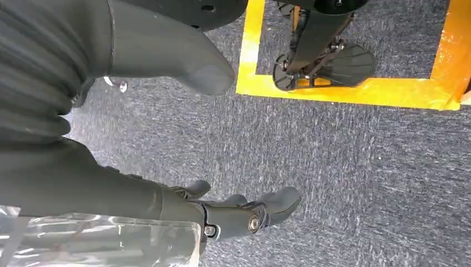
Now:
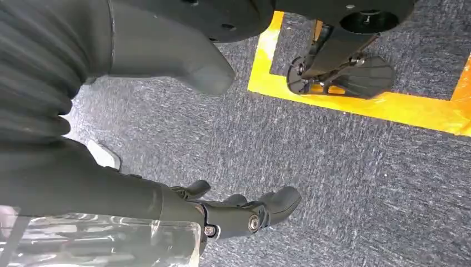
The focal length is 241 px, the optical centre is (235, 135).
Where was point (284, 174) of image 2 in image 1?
[281, 171]
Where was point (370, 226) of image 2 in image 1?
[372, 210]
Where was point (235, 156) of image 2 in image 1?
[231, 159]
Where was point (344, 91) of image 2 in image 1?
[329, 82]
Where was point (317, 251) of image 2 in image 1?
[323, 243]
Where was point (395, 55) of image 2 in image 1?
[373, 42]
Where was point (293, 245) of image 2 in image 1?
[299, 240]
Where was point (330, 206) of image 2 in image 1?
[330, 196]
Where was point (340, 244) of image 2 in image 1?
[345, 233]
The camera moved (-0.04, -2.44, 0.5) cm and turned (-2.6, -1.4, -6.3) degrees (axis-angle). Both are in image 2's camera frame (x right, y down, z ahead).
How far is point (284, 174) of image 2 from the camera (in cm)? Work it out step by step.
In image 1: (281, 171)
Lens distortion: small
Corrected for the turn = (281, 171) rotated by (2.6, 1.4, 6.3) degrees = (283, 165)
Disparity in y = 165 - 174 = -9 px, too small to triangulate
Depth ≈ 66.7 cm
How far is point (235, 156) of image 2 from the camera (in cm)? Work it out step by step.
In image 1: (231, 159)
Lens distortion: small
Corrected for the turn = (231, 159) rotated by (2.6, 1.4, 6.3) degrees = (235, 148)
Disparity in y = 148 - 156 = -8 px, too small to triangulate
Depth ≈ 76.1 cm
